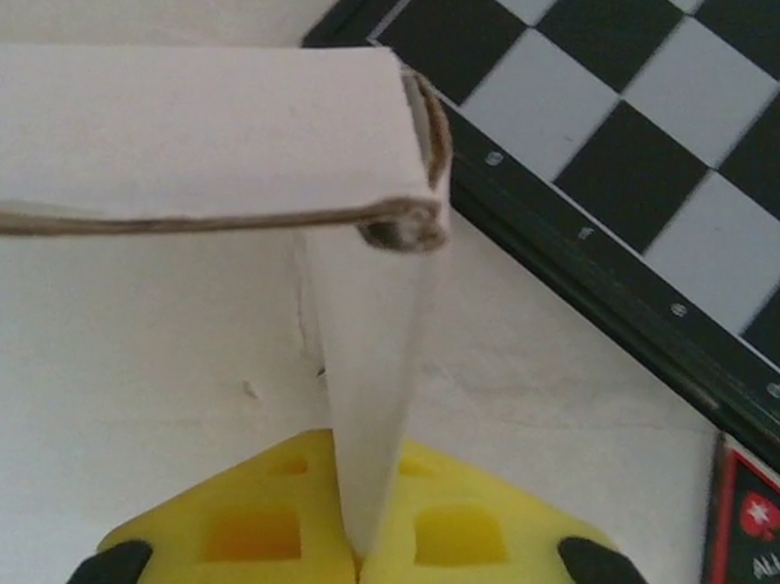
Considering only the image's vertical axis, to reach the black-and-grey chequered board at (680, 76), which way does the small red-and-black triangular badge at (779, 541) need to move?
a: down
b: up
b
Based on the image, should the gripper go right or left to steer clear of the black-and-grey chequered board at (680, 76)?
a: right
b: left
b
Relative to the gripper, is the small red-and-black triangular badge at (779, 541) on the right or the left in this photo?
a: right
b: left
a
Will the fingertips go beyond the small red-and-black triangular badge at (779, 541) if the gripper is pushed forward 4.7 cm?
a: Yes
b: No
b
